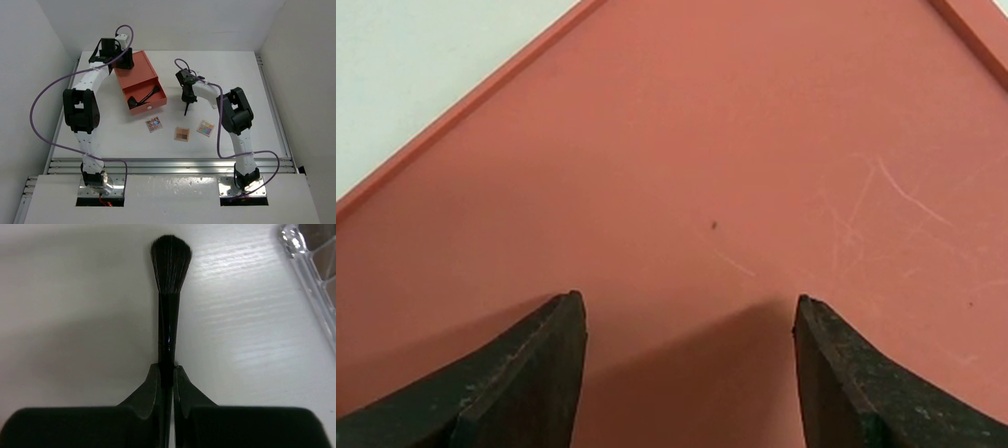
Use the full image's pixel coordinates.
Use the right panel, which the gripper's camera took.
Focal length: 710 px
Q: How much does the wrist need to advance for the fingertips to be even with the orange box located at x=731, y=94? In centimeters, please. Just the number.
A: 4.4
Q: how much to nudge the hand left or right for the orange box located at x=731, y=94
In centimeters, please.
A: right by 1.0
